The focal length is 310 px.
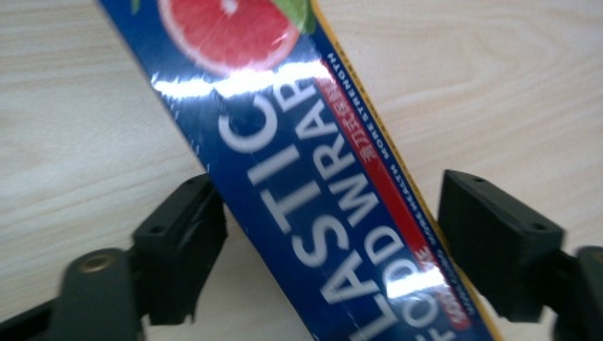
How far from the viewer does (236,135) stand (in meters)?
0.082

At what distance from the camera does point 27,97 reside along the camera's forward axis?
0.359 ft

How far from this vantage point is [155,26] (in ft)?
0.255

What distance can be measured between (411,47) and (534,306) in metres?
0.122

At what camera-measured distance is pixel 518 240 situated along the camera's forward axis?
6.7 centimetres

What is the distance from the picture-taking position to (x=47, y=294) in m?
0.111

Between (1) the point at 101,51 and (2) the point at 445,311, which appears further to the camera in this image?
(1) the point at 101,51

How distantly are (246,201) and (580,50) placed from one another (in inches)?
8.58

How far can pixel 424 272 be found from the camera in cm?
8.8

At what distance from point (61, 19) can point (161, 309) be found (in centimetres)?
11.2

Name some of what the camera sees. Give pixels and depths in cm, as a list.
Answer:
- box (313, 176): 8.4 cm

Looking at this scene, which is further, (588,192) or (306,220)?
(588,192)

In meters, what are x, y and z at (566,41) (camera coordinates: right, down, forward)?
(0.153, -0.075, 0.177)

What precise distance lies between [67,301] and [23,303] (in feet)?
0.283

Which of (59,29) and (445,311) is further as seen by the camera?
(59,29)

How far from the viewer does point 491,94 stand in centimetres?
16.3

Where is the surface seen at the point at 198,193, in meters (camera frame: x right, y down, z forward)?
(-0.027, 0.006, 0.081)

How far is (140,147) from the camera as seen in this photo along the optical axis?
0.119m
